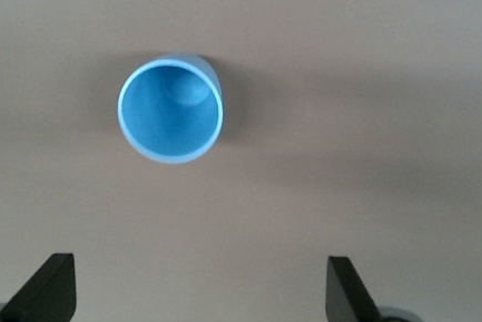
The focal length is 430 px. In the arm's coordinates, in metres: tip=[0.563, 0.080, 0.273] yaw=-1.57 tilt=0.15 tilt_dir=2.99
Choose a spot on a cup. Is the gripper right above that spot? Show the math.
Cup: at (169, 107)
Going straight down, the gripper lands at: (221, 130)
Offset right in the image ≈ -0.053 m
Offset up in the image ≈ -0.006 m, after correcting for the viewing angle (in raw pixels, the point is above the landing spot)
Image right, in the arm's axes = (cos(yaw), sin(yaw)) = (cos(-1.57), sin(-1.57)) = (0.001, -1.000)
Image up, in the arm's axes = (-sin(yaw), cos(yaw)) = (1.000, 0.001)
Move = offset right · image right + offset up · image up = -0.053 · (0.001, -1.000) + (-0.006) · (1.000, 0.001) = (-0.006, 0.053) m
Goal = tip + move = (0.563, 0.080) + (-0.006, 0.053) = (0.557, 0.133) m
Length of the move = √((-0.006)² + 0.053²) = 0.053 m
Lined up (within 0.02 m)? 0.053 ≥ 0.02, so no
